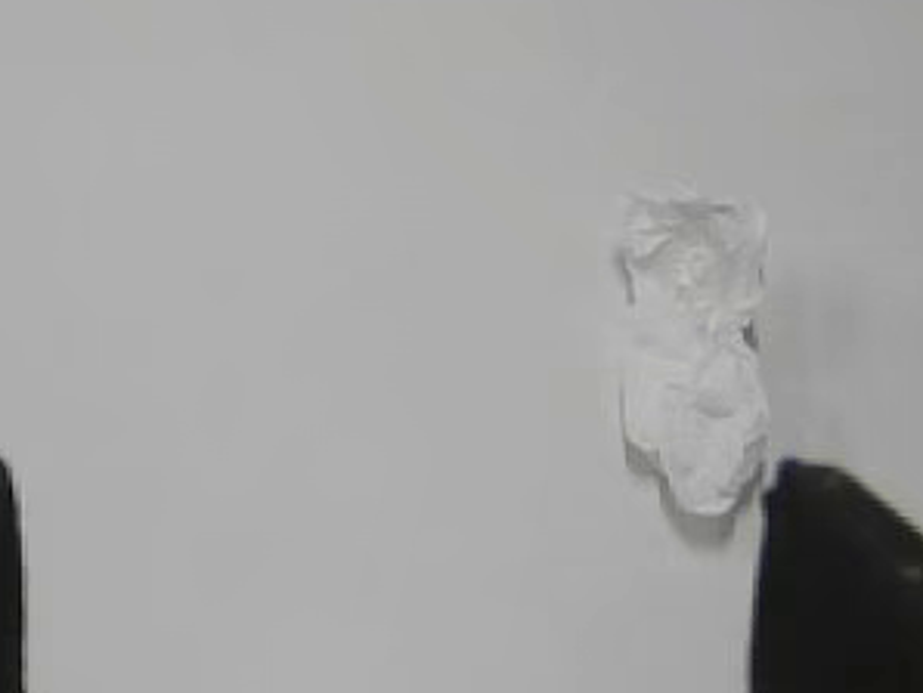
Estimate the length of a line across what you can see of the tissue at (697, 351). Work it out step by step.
Actual size: about 3.7 cm
Edge pixels: (620, 353), (753, 351)
Size in pixels = sqrt((753 - 620)^2 + (353 - 351)^2) = 133 px
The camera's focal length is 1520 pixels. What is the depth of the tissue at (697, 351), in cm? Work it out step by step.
Distance from the camera = focal length * actual size / size in pixels = 1520 * 3.7 / 133 = 42.3 cm
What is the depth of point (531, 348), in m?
0.45
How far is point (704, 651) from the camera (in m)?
0.38
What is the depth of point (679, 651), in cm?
38.1
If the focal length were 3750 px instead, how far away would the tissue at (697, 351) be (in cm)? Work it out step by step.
Distance from the camera = focal length * actual size / size in pixels = 3750 * 3.7 / 133 = 104.3 cm
